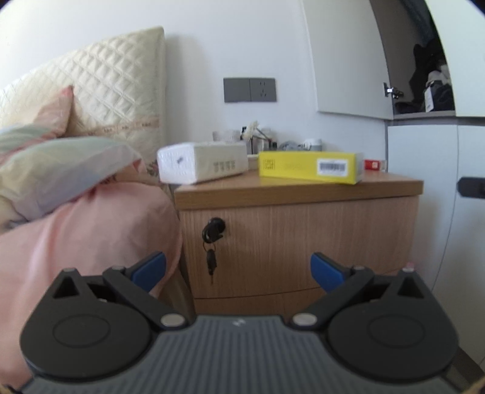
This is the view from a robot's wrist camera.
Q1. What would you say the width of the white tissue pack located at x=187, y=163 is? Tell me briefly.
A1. The white tissue pack located at x=187, y=163 is roughly 2.1 inches across.

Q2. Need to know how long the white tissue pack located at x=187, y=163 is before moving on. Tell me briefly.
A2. End to end, the white tissue pack located at x=187, y=163 spans about 6.1 inches.

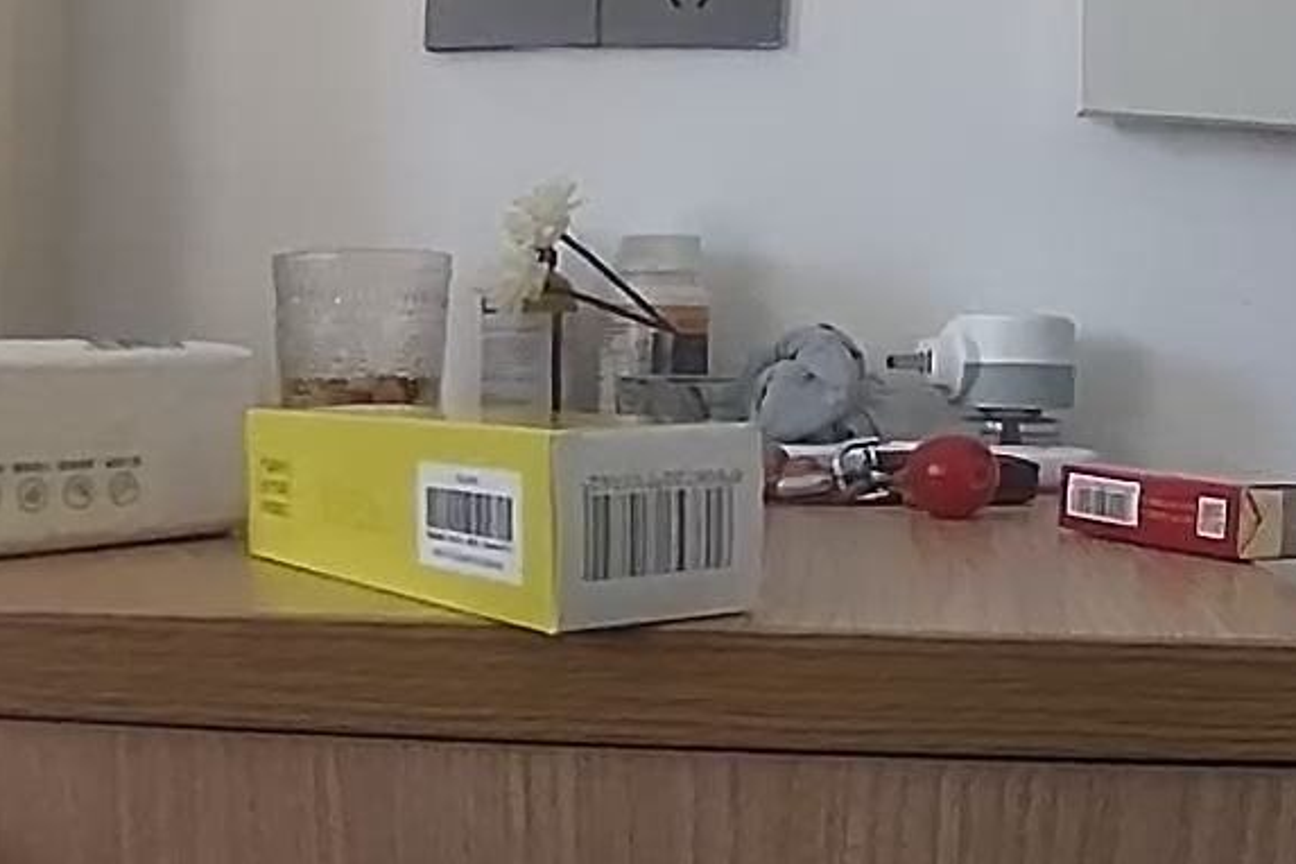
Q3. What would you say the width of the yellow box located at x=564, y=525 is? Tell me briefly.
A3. The yellow box located at x=564, y=525 is roughly 1.5 inches across.

